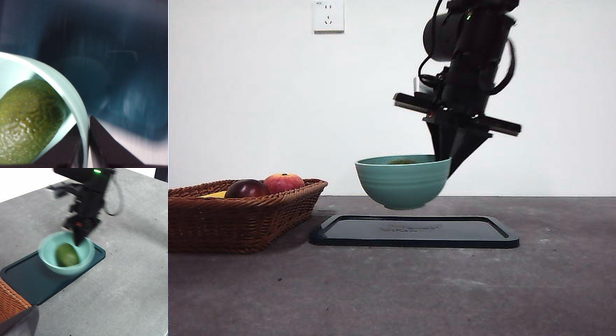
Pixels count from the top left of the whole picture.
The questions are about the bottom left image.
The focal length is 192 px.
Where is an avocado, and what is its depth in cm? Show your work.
Position in the image: (67, 255)
Edges: (56, 259), (75, 251)
Apparent span = √((75 - 56)² + (259 - 251)²) = 21 px
Real span ≈ 5.6 cm
Distance = focal length × real span / apparent span = 192 × 5.6 / 21 = 51.2 cm
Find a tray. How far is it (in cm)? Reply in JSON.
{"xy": [35, 280], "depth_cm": 50.9}
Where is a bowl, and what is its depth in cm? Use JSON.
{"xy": [82, 260], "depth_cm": 53.4}
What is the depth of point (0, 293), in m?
0.419
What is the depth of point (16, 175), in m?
0.797
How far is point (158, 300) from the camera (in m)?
0.490
